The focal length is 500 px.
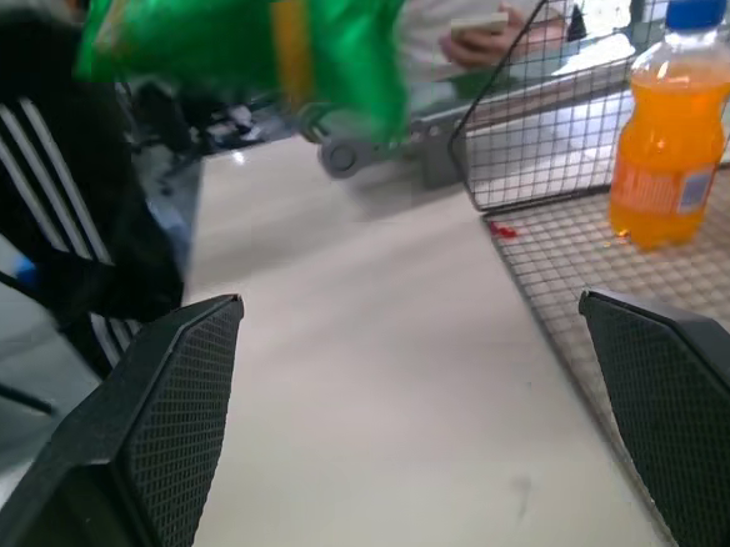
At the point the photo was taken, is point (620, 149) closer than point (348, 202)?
Yes

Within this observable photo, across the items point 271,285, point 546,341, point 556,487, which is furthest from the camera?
point 271,285

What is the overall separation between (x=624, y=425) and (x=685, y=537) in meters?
0.02

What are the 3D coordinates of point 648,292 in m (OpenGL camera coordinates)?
(0.187, -0.013, -0.321)

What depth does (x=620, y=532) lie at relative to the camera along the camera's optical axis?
0.21 metres

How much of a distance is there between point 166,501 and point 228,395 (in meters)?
0.03

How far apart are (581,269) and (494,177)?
16.5cm

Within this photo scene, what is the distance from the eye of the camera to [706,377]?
65 mm

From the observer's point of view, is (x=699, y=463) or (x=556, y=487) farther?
(x=556, y=487)

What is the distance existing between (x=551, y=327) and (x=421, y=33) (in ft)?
2.26

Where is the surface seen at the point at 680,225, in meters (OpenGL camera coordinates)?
(0.222, 0.034, -0.342)

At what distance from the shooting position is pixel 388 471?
25.1 centimetres

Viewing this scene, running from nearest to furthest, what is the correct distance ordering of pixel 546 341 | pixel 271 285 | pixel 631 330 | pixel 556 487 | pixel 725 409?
pixel 725 409 < pixel 631 330 < pixel 556 487 < pixel 546 341 < pixel 271 285

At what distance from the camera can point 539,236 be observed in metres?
0.40

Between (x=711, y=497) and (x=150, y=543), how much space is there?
0.243 ft

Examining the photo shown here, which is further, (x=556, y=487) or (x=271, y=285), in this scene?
(x=271, y=285)

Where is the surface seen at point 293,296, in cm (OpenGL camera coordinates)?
(-5.7, -1.8, -39.0)

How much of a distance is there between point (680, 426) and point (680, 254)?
0.33 meters

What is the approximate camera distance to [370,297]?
371 millimetres

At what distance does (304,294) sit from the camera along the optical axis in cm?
39.1

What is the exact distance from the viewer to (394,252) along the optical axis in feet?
1.36

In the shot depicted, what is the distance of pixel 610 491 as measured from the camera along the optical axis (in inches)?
8.78

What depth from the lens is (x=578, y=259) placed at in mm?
363
